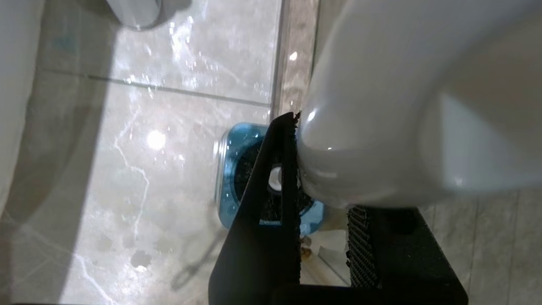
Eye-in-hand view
Operator: Distance from camera to the surface at <64, 211>: does it exceed 60 cm?
Robot: No.
Operator: Is the surface at <505, 235> nearer the camera than the surface at <213, 147>, or is it the reverse?
Robot: The surface at <213, 147>.
Operator: What's the spatial distance between the surface at <13, 287> and the surface at <505, 235> (cm)?
Robot: About 72.6 cm.
Operator: Tell me if the surface at <107, 135> is nearer to the camera than 93 cm.
Robot: Yes.
